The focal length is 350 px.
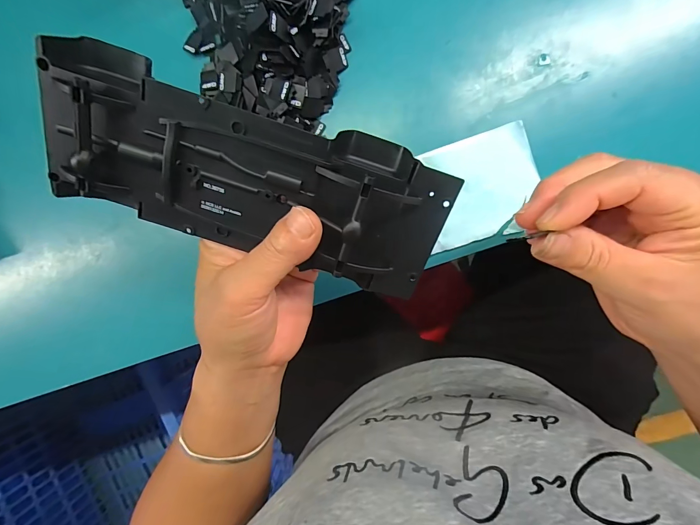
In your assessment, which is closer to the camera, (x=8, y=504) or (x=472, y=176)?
(x=472, y=176)

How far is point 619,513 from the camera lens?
162mm

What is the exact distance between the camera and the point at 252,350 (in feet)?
0.60

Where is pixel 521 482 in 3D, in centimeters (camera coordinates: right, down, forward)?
(9.2, 11.9, 18.7)

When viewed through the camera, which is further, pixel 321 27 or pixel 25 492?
pixel 25 492

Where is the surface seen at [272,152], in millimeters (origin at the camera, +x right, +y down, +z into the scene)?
(-36, -51, 160)

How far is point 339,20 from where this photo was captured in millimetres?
241

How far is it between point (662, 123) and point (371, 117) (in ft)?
0.64

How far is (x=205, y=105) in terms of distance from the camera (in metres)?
0.15

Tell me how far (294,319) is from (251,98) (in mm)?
160

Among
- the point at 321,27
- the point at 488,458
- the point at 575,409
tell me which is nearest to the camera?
the point at 488,458

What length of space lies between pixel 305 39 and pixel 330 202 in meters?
0.14

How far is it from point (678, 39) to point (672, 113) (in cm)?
4.7

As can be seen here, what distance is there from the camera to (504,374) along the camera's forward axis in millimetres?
336

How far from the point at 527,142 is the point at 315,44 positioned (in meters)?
0.16

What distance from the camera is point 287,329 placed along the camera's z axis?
205 mm

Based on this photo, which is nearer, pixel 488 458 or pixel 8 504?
pixel 488 458

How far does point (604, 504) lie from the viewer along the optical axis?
166mm

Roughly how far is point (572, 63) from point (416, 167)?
16.4 centimetres

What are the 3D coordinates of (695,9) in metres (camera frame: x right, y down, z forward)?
(0.223, -0.164, 0.224)

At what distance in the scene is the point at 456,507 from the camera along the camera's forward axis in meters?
0.17

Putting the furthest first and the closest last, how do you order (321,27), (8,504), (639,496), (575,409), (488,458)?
(8,504), (575,409), (321,27), (488,458), (639,496)

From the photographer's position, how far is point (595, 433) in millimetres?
205
